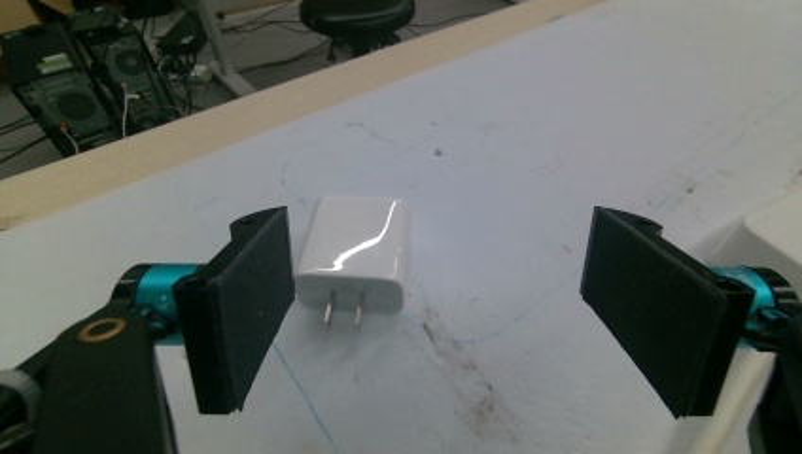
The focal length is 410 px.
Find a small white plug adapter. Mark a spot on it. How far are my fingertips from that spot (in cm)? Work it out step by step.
Where the fingertips would meet: at (436, 254), depth ≈ 11.4 cm
Small white plug adapter: at (352, 269), depth ≈ 16.9 cm
Ahead = object depth - fingertip depth = 16.9 - 11.4 = 5.5 cm
Right of the fingertips ≈ -3.0 cm
Down from the fingertips ≈ 1.0 cm
Straight-line distance = sqrt(ahead^2 + right^2 + down^2) = sqrt(5.5^2 + (-3.0)^2 + 1.0^2) = 6.3 cm
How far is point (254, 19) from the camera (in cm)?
208.7
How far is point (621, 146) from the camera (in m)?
0.269
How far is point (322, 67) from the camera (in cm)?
172.0
